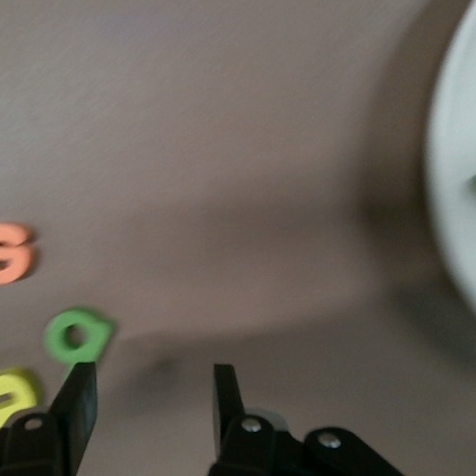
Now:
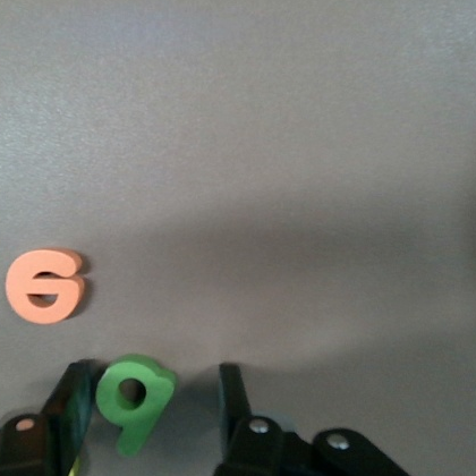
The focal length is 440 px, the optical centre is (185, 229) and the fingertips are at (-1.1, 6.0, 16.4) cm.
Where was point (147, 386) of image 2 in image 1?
[86, 330]
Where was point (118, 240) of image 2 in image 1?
[59, 214]
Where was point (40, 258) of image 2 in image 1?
out of view
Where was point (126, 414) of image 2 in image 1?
[70, 353]
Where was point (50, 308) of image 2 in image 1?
[4, 272]
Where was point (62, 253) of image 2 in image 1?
[13, 226]
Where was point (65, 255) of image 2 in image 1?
[15, 228]
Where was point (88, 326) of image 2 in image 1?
[37, 285]
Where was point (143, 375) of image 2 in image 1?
[82, 322]
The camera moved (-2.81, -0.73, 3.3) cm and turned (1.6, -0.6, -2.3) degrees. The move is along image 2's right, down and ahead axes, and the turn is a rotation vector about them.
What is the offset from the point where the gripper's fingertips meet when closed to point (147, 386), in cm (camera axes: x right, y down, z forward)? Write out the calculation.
Match in image 1: (86, 330)
Lens distortion: small
With the camera's turn undone = (86, 330) rotated by (-1.6, 0.6, 2.3) degrees = (86, 339)
Shift in x = 86 - 147 = -61 px
Pixels from centre = 86 - 185 = -99 px
Depth = (focal length * move right - pixels from centre * move ahead) / shift = (440 * (-2.81) - (-99) * 3.3) / (-61) = (-1236.4 - (-326.7)) / (-61) = -909.7 / (-61) = 14.9 cm
Right of the camera = (x - centre x) * depth / focal length = (147 - 185) * 14.9 / 440 = -1.3 cm
Down from the camera = (y - centre y) * depth / focal length = (386 - 229) * 14.9 / 440 = 5.3 cm
From the fingertips = (right, down, depth) - fingertips = (-1.3, 5.3, 14.9) - (-1.1, 6.0, 16.4) = (-0.2, -0.7, -1.5) cm
Between the fingers? yes
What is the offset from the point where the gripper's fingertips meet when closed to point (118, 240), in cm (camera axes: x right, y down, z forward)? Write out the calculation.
Match in image 1: (59, 214)
Lens distortion: small
With the camera's turn undone = (59, 214) rotated by (-1.6, 0.6, 2.3) degrees = (65, 221)
Shift in x = 65 - 118 = -53 px
Pixels from centre = 65 - 185 = -120 px
Depth = (focal length * move right - pixels from centre * move ahead) / shift = (440 * (-2.81) - (-120) * 3.3) / (-53) = (-1236.4 - (-396)) / (-53) = -840.4 / (-53) = 15.9 cm
Right of the camera = (x - centre x) * depth / focal length = (118 - 185) * 15.9 / 440 = -2.4 cm
Down from the camera = (y - centre y) * depth / focal length = (240 - 229) * 15.9 / 440 = 0.4 cm
From the fingertips = (right, down, depth) - fingertips = (-2.4, 0.4, 15.9) - (-1.1, 6.0, 16.4) = (-1.3, -5.6, -0.5) cm
Between the fingers? no
